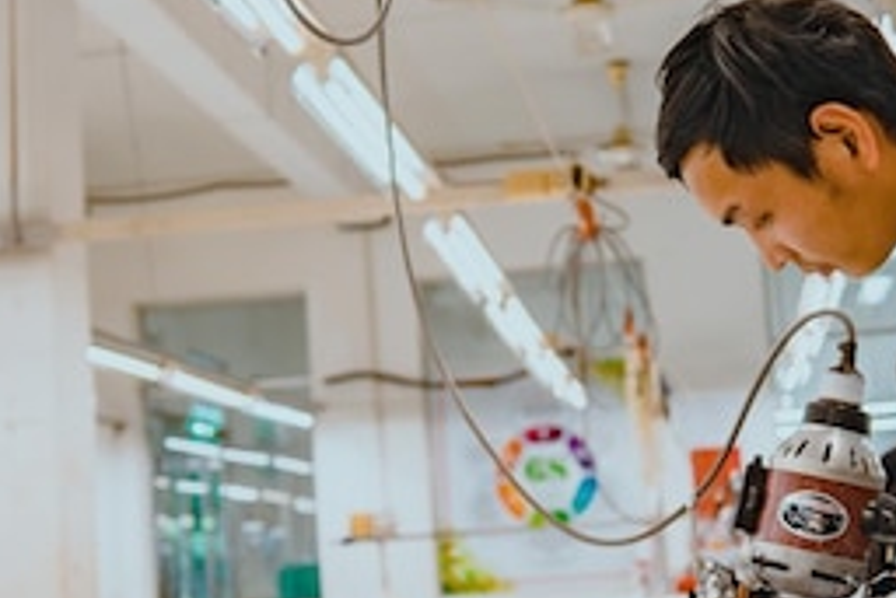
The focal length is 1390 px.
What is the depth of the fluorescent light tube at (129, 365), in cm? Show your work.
Opposite edges: (87, 353), (161, 375)
True size ≈ 37.7 cm
Size in pixels = √((161 − 87)² + (375 − 353)²) = 77 px
Distance from the camera = focal length × true size / size in pixels = 1390 × 37.7 / 77 = 680.6 cm
